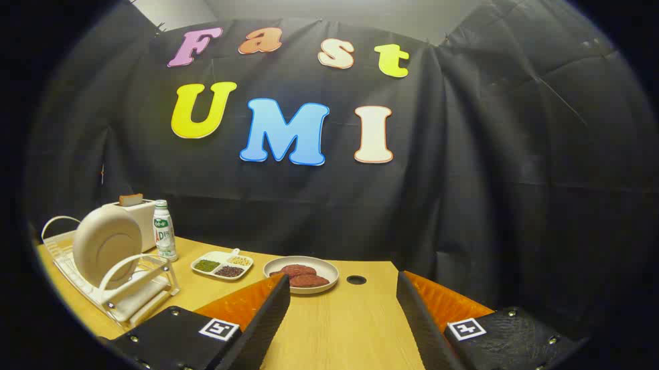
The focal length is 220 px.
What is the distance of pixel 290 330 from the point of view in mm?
289

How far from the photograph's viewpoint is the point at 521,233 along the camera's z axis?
47.1 cm

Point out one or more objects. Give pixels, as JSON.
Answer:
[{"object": "rack", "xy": [138, 292]}]

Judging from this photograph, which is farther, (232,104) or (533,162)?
(232,104)

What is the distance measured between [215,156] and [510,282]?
1.240m

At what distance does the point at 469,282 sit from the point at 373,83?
1097mm

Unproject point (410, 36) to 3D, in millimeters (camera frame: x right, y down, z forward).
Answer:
(493, -1113, 1026)

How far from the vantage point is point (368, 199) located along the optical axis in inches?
34.97

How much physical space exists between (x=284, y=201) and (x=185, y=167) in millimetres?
485

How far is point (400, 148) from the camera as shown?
3.006ft

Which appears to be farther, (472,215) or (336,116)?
(336,116)

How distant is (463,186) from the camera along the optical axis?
76.7 cm

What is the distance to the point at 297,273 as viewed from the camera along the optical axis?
0.496 metres

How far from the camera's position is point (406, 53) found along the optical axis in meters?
1.002

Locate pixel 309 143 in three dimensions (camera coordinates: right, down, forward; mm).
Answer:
(-87, -200, 904)

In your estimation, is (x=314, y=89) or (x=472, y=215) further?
(x=314, y=89)

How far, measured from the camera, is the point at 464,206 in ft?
2.431

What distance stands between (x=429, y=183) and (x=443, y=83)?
657mm
